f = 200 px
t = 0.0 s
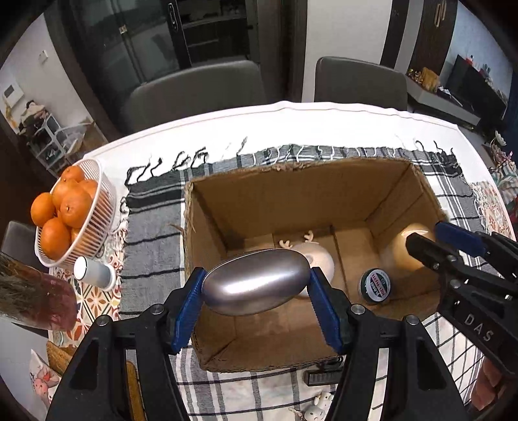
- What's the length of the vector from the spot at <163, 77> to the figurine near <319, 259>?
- Between the spot at <163, 77> and the figurine near <319, 259>, the distance is 54.3cm.
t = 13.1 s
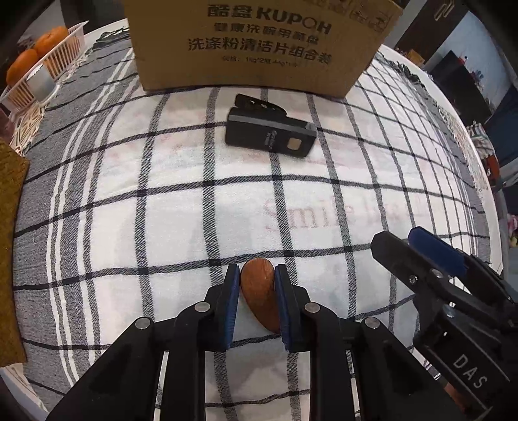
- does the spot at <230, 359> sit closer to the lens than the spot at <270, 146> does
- yep
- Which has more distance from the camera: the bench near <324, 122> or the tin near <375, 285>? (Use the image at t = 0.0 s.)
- Given the tin near <375, 285> and the bench near <324, 122>, the farther one from the lens is the bench.
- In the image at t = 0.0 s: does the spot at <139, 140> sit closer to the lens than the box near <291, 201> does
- nope
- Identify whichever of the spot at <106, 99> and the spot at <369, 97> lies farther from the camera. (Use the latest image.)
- Of the spot at <106, 99> and the spot at <369, 97>, the one farther from the camera is the spot at <369, 97>.
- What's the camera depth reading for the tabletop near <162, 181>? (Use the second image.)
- The tabletop near <162, 181> sits 13.5cm from the camera.
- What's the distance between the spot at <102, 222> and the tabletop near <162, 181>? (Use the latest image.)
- As the crow flies, the spot at <102, 222> to the tabletop near <162, 181> is 5.9cm.
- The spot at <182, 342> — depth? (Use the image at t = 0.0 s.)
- The z-distance from the camera to the spot at <182, 342> is 6.9cm.
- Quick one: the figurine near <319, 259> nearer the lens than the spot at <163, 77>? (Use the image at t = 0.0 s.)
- yep
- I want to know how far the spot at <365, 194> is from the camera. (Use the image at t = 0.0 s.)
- In camera coordinates, the spot at <365, 194> has a depth of 21.0cm.
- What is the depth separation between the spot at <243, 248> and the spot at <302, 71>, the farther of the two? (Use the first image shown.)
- Along the optical axis, the spot at <302, 71> is offset behind the spot at <243, 248> by 73.3cm.
